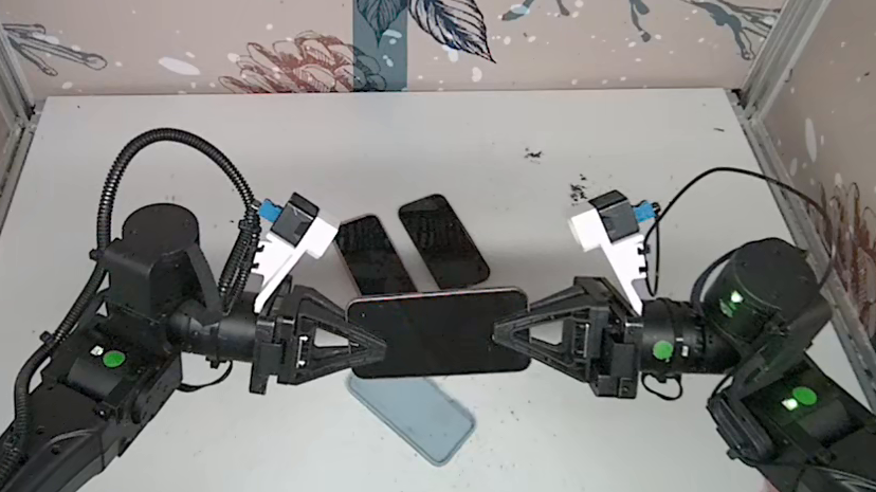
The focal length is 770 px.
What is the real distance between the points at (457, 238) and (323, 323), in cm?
48.6
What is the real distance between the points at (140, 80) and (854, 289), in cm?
109.6
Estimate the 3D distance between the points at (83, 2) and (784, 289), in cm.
96.4
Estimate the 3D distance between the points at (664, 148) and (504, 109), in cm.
25.0
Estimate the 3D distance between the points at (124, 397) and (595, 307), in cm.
35.4
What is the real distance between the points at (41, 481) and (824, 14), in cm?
115.4
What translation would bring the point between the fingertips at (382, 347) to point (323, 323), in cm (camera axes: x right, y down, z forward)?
-4.8, -2.4, -2.1
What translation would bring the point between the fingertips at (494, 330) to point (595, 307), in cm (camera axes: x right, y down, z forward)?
7.1, -2.4, -2.9
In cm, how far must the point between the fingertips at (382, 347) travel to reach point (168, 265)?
18.9
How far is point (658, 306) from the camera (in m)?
0.603
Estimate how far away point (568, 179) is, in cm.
113.0
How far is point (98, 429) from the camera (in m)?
0.524
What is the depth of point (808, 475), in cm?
52.8
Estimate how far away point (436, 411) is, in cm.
90.8
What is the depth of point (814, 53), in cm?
112.7
